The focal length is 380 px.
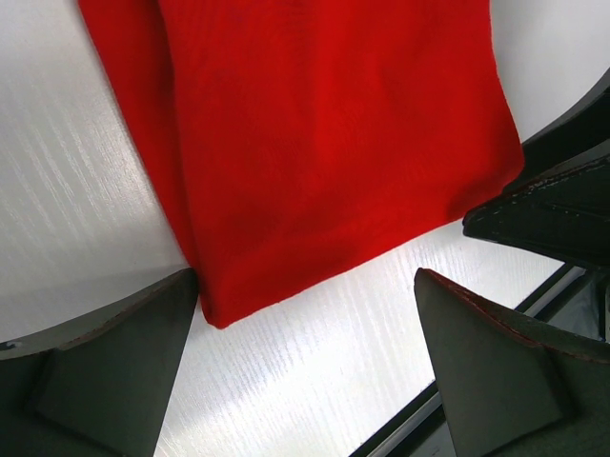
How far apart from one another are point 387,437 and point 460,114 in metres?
0.199

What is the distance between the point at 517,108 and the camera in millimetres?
239

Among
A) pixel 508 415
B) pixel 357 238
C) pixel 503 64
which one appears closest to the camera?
pixel 508 415

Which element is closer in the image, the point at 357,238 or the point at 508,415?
the point at 508,415

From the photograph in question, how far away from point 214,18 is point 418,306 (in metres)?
0.125

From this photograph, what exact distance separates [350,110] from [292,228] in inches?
2.13

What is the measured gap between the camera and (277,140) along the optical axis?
13.9cm

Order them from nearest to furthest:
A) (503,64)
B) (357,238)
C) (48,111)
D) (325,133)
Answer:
(48,111) → (325,133) → (357,238) → (503,64)

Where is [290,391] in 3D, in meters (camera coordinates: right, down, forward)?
(-0.009, 0.080, 0.189)

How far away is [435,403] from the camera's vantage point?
0.259 m

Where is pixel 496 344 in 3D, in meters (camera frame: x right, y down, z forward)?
(0.044, 0.026, 0.086)

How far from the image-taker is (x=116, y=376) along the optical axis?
90mm

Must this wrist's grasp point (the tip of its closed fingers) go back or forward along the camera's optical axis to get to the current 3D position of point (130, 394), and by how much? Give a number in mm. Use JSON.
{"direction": "back", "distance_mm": 53}

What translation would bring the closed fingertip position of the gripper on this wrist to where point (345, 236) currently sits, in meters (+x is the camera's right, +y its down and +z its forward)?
(0.019, -0.016, 0.019)

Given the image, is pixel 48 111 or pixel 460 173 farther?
pixel 460 173

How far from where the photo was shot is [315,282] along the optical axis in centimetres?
16.6

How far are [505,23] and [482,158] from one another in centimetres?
9.7

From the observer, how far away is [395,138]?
6.50 inches

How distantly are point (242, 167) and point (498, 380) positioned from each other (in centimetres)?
10.3

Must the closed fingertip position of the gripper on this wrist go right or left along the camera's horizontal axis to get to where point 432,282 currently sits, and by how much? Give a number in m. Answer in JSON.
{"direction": "right", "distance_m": 0.046}

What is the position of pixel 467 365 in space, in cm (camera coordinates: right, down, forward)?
(4.4, 3.6, 10.2)

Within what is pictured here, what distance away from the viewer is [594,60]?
0.278m

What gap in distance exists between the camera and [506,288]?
0.276 m

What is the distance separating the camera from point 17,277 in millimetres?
121

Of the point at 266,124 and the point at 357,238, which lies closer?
the point at 266,124

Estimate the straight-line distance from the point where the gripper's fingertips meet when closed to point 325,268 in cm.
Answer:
2.0

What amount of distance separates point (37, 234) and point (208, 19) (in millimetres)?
89
